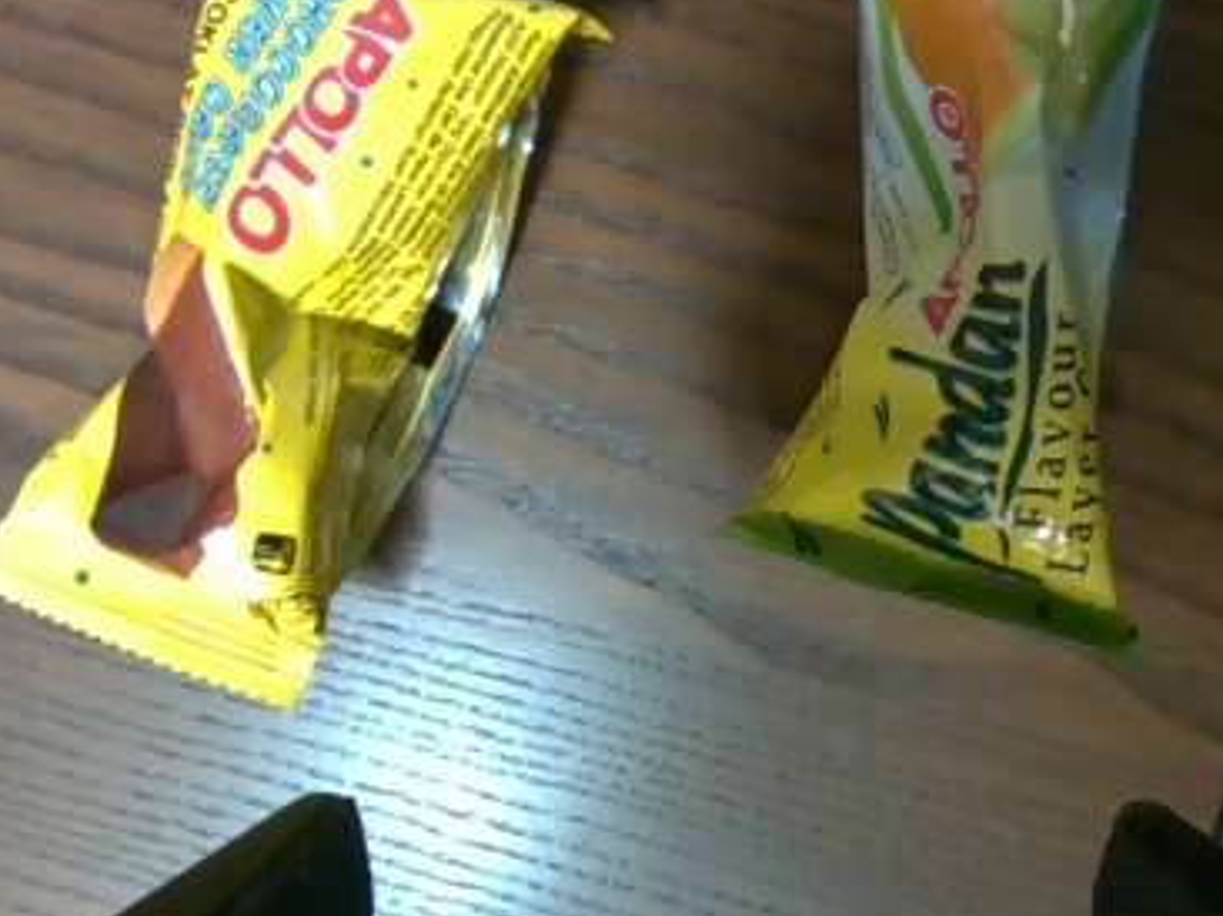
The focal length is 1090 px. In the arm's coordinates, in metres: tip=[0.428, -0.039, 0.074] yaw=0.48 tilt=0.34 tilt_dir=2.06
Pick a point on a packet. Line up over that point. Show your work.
Packet: at (198, 509)
Going straight down, the gripper lands at: (718, 619)
Error right in the picture ~ -0.072 m
Error up in the picture ~ 0.022 m
Picture right, in the arm's axes = (cos(yaw), sin(yaw)) = (cos(0.48), sin(0.48)) = (0.887, 0.462)
Picture up, in the arm's axes = (-sin(yaw), cos(yaw)) = (-0.462, 0.887)
Move = error right * picture right + error up * picture up = -0.072 * (0.887, 0.462) + 0.022 * (-0.462, 0.887) = (-0.074, -0.014) m
New position = tip + move = (0.428, -0.039) + (-0.074, -0.014) = (0.354, -0.053) m
Distance to move = sqrt((-0.074)**2 + (-0.014)**2) = 0.075 m
Already lined up (within 0.02 m)? 0.075 >= 0.02, so no
